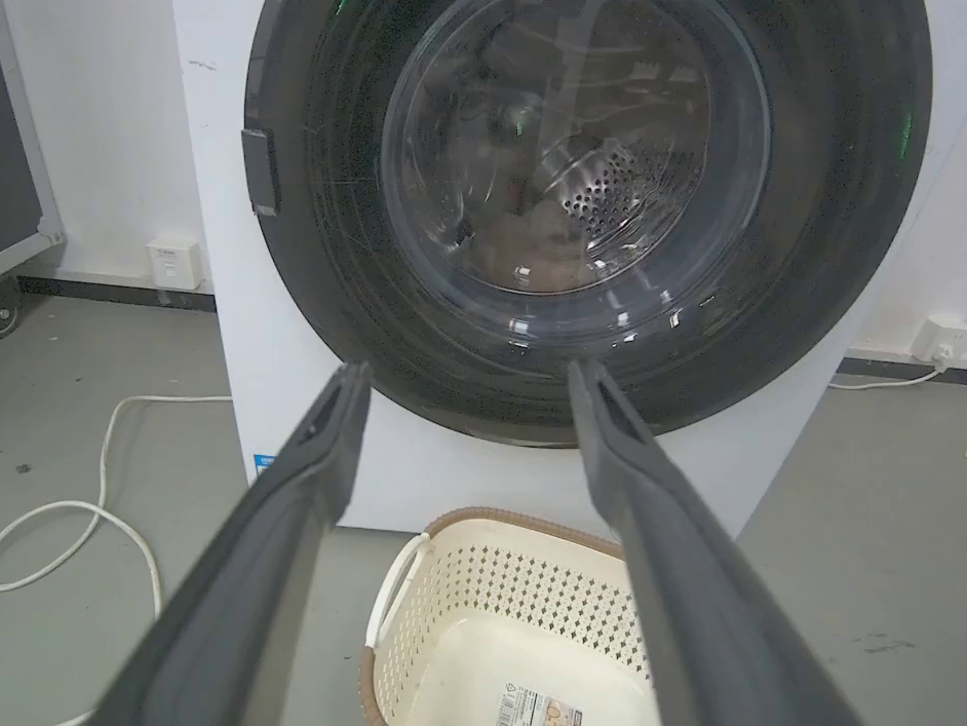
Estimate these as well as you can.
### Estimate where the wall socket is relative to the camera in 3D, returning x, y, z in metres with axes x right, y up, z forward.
(1.034, 0.026, 1.063)

